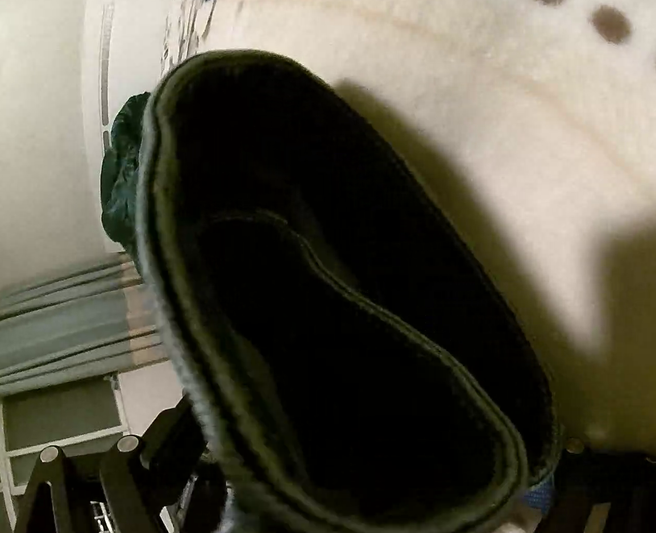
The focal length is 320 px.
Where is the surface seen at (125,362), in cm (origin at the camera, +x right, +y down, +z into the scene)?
(-119.9, 53.6, 153.4)

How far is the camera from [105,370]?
145.1 cm

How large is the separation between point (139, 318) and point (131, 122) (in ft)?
4.010

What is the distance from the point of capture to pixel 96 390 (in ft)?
5.056

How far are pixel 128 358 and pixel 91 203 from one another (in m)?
0.974

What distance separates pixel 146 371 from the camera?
1631mm

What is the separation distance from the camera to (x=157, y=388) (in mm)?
1588

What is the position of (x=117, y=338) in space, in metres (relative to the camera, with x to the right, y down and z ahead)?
(-1.321, 0.422, 1.636)

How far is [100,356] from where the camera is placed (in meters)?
1.494

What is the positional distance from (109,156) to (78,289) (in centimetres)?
114.9

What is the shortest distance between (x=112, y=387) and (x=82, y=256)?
92.7 centimetres

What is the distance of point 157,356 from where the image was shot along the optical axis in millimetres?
1634

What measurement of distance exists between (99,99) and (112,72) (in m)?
0.160

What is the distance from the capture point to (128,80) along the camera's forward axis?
1186mm

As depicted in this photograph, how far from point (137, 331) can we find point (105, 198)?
0.916m

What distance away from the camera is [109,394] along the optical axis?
1556 millimetres

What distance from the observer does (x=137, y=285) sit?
1.954 m

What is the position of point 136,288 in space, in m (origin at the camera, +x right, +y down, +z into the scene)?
(-1.345, 0.130, 1.938)
